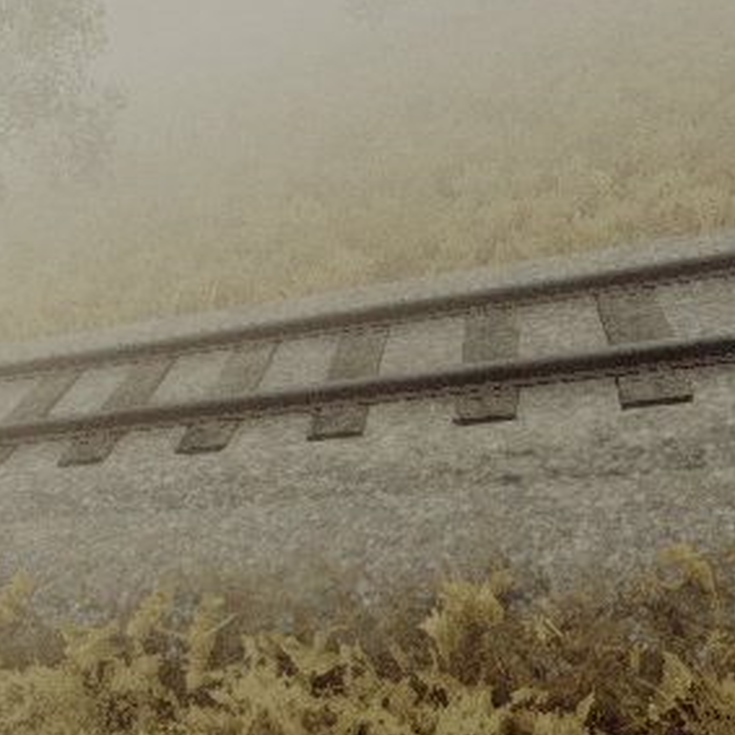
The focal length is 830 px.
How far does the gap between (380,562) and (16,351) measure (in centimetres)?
699

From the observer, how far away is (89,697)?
14.4 ft

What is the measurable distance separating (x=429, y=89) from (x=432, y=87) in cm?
54

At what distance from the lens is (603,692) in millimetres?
4350

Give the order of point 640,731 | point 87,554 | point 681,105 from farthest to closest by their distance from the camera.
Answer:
point 681,105 > point 87,554 > point 640,731

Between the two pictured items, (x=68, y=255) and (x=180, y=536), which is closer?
(x=180, y=536)

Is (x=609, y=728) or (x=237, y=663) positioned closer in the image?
(x=609, y=728)

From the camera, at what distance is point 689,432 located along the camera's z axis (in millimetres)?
5584

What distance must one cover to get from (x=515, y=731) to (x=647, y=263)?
177 inches

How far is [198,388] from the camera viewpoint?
25.0ft

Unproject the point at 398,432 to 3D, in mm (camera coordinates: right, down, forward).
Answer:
(203, 501, 6154)

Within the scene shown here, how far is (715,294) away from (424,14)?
33.0 metres

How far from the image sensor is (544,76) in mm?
19444

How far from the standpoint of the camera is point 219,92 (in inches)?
1294

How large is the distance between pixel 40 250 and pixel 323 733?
1412 centimetres

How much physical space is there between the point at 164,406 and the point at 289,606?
250cm

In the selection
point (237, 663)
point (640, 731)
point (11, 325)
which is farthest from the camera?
point (11, 325)

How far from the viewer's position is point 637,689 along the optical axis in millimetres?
4321

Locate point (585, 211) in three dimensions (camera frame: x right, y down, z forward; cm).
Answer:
(267, -182, 1183)

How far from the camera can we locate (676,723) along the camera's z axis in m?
4.20

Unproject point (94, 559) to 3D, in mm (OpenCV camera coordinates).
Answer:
(-1932, 1346, 5555)

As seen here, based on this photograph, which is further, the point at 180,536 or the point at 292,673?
the point at 180,536

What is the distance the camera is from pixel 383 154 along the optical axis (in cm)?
1519
